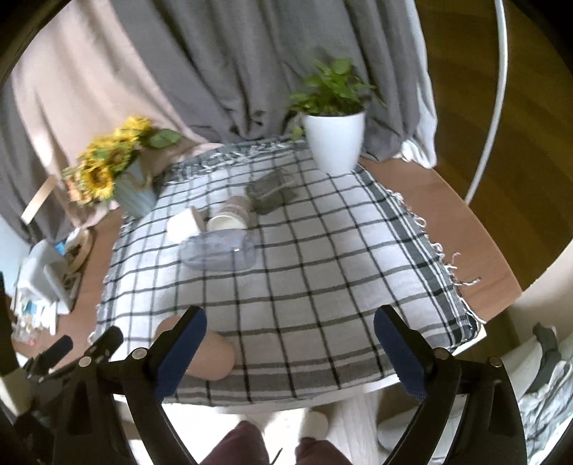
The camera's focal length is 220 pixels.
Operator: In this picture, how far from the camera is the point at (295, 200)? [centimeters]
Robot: 46.2 cm
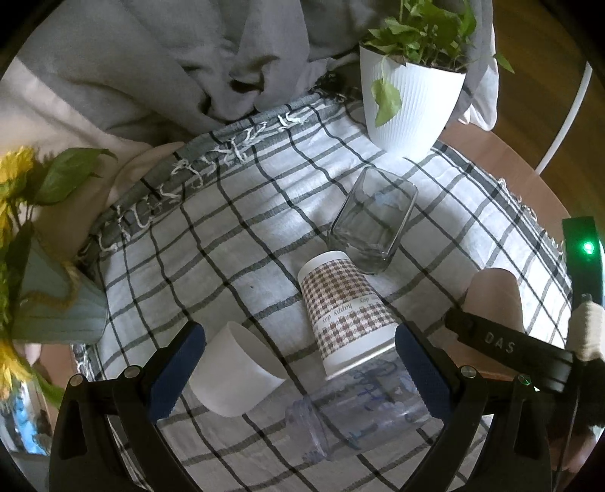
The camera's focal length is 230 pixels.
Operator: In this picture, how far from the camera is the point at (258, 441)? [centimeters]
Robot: 17.1 cm
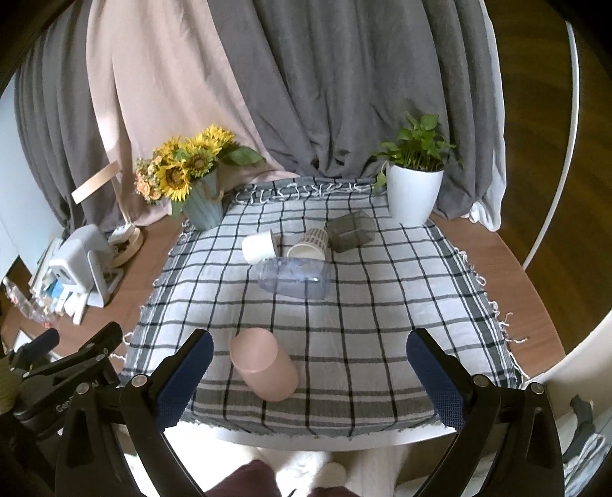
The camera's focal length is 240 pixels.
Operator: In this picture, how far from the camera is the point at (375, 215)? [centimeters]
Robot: 58.9 cm
